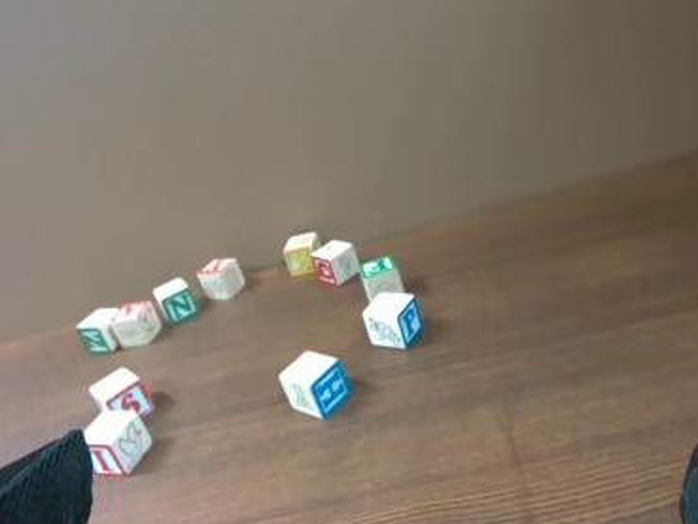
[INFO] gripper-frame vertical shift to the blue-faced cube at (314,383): 17.0 cm down.
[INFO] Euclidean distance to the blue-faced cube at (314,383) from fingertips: 30.4 cm.
